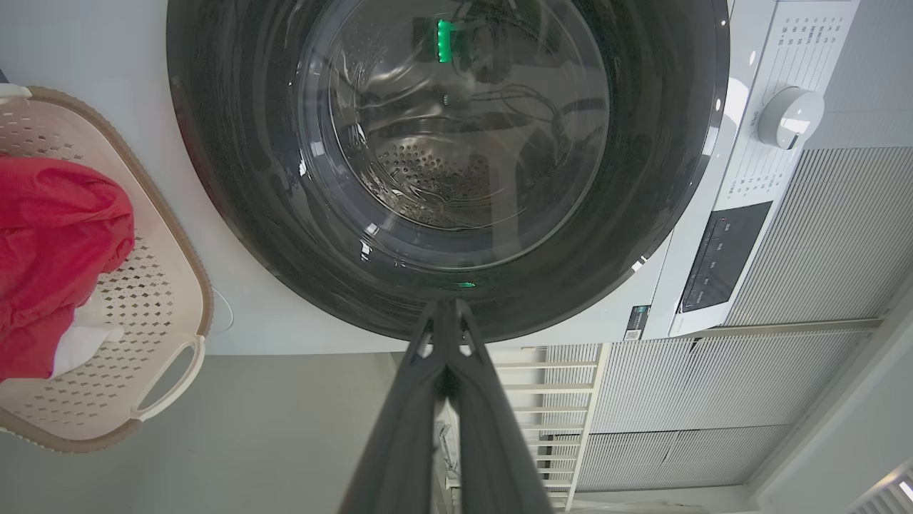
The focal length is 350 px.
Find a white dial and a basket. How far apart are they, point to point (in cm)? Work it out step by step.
White dial: at (794, 111), depth: about 31.6 cm
Basket: at (74, 412), depth: about 33.4 cm
Gap across the image: about 78.0 cm
Depth gap = 33.4 - 31.6 = 1.8 cm
Distance = sqrt(gap across the image^2 + depth gap^2) = sqrt(78.0^2 + 1.8^2) = 78.0 cm
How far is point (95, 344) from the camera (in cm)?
39.4
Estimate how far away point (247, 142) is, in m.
0.33
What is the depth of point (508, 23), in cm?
31.7
